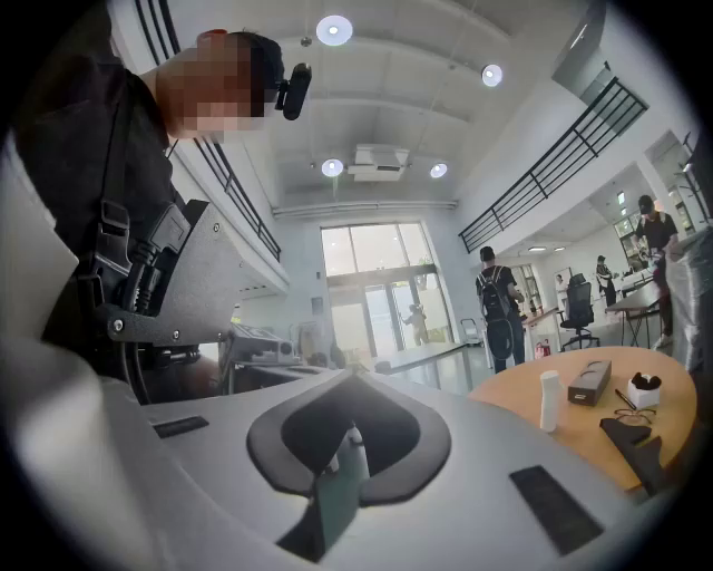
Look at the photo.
The 3D distance between the spot at pixel (448, 247) and the spot at pixel (337, 361) comes to 6.4 m.
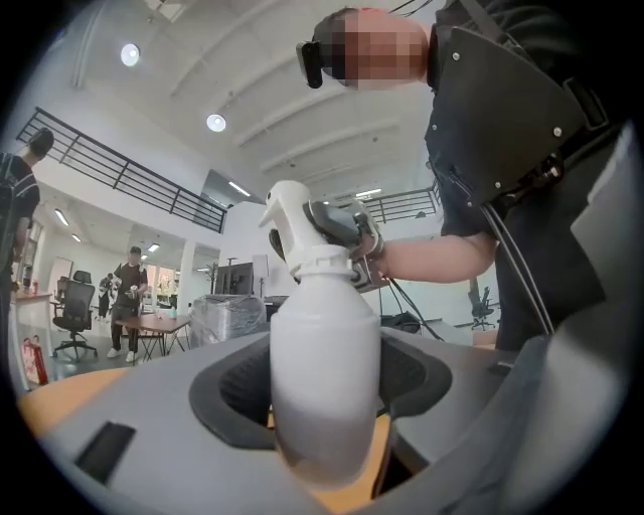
The 3D distance between the spot at pixel (410, 204) and the spot at pixel (289, 138) comes to 5.8 m.
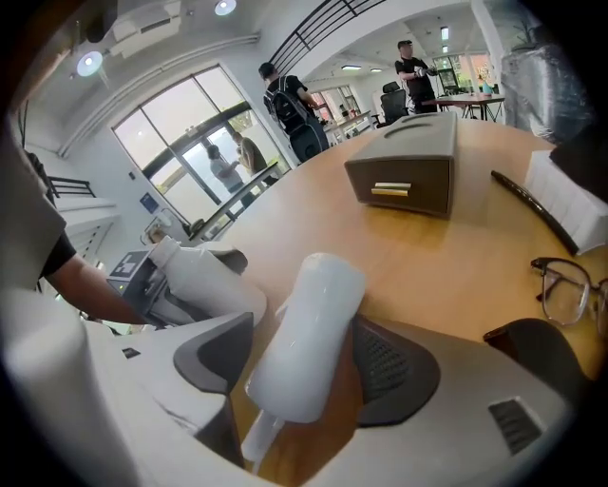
The 3D distance between the spot at pixel (356, 250) and the spot at pixel (182, 154) comes to 5.9 m.
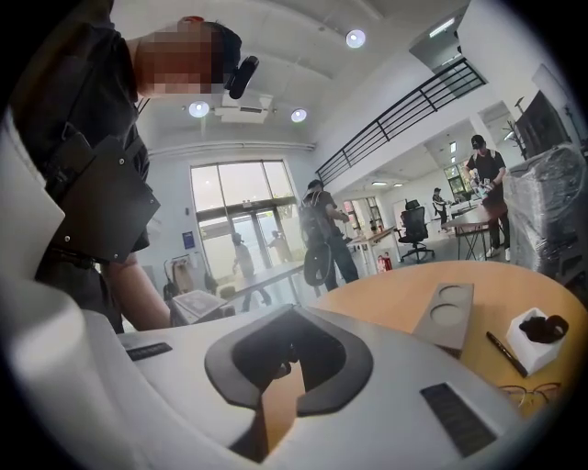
The 3D distance between the spot at pixel (265, 184) and the spot at pixel (365, 117) comes to 5.2 m.
